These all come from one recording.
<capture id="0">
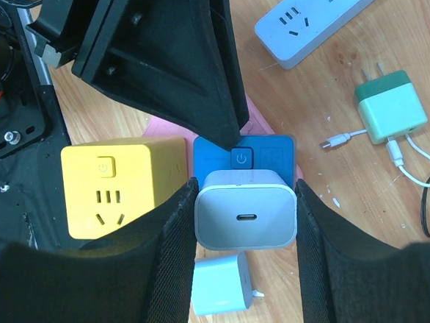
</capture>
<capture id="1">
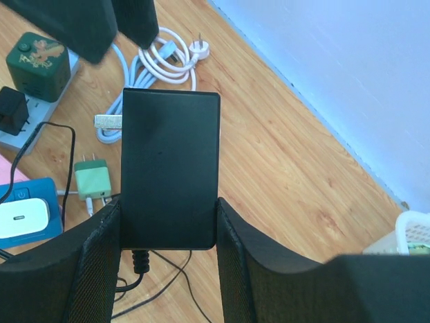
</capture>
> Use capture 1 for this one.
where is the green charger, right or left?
left
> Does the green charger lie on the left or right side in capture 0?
right
